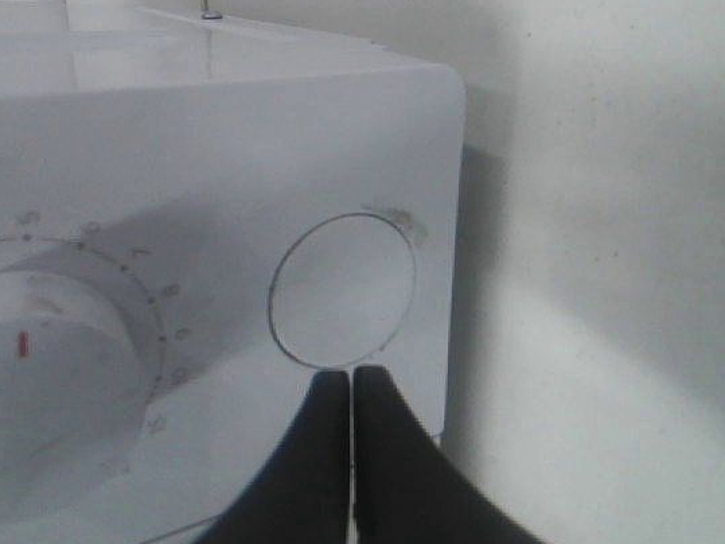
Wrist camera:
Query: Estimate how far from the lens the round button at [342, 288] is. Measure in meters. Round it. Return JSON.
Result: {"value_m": 0.14}
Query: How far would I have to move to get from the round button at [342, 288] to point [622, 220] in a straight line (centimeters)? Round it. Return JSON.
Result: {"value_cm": 6}
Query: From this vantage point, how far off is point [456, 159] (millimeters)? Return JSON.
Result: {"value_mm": 145}
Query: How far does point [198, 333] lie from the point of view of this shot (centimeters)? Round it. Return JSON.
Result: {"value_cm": 13}
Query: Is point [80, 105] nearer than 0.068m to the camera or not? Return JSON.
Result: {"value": false}
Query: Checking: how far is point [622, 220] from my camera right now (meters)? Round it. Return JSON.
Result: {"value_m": 0.13}
